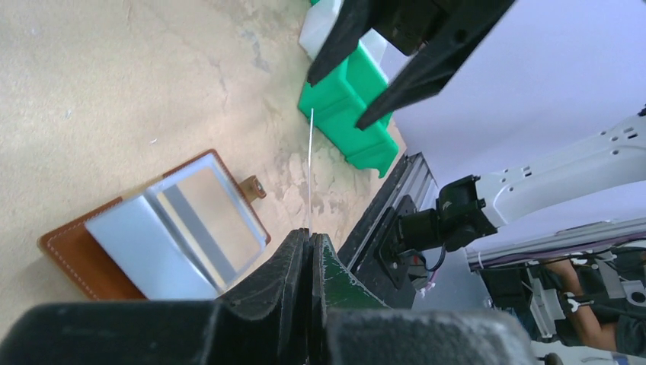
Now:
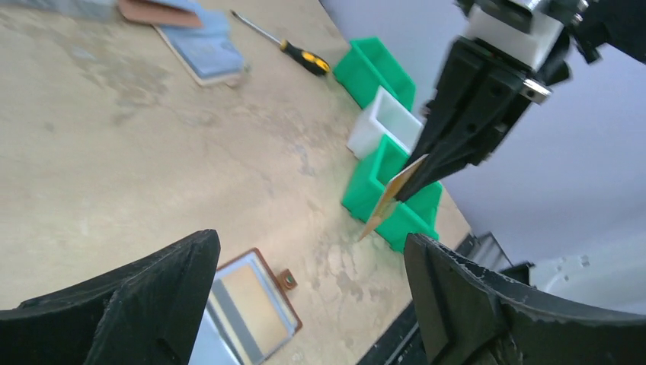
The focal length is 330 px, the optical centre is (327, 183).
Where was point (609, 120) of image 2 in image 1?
[544, 48]
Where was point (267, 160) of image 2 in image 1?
[214, 41]
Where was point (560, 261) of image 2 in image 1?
[503, 172]
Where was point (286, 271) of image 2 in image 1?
[253, 178]
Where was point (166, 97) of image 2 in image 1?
out of view
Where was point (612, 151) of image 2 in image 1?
[539, 79]
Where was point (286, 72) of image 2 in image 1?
out of view
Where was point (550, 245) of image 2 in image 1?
[471, 164]
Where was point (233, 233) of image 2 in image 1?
[183, 128]
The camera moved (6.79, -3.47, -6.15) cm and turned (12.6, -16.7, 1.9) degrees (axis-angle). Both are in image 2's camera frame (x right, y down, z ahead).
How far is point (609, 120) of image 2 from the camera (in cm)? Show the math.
In image 1: (544, 48)
Lens distortion: small
Corrected for the turn = (544, 48) rotated by (-12.6, 16.7, -1.9) degrees = (688, 92)
Shift in x = 688 - 609 = 79 px
Pixels from centre = 688 - 327 = 361 px
Depth = (focal length * move right - pixels from centre * move ahead) / shift = (330 * 6.79 - 361 * (-6.15)) / 79 = (2240.7 - (-2220.15)) / 79 = 4460.85 / 79 = 56.5 cm
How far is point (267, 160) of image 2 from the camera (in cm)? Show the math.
In image 1: (214, 41)
Lens distortion: small
Corrected for the turn = (214, 41) rotated by (-12.6, 16.7, -1.9) degrees = (315, 128)
Shift in x = 315 - 267 = 48 px
Pixels from centre = 315 - 327 = -12 px
Depth = (focal length * move right - pixels from centre * move ahead) / shift = (330 * 6.79 - (-12) * (-6.15)) / 48 = (2240.7 - 73.8) / 48 = 2166.9 / 48 = 45.1 cm
